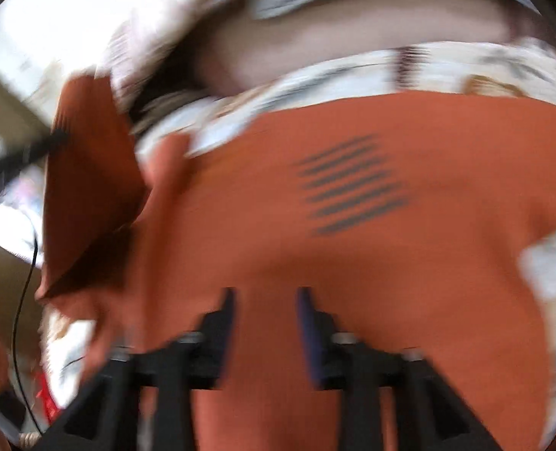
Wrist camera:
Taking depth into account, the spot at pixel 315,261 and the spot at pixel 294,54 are sixteen inches apart.
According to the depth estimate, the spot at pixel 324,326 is three inches from the camera.
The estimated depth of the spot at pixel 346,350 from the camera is three inches.
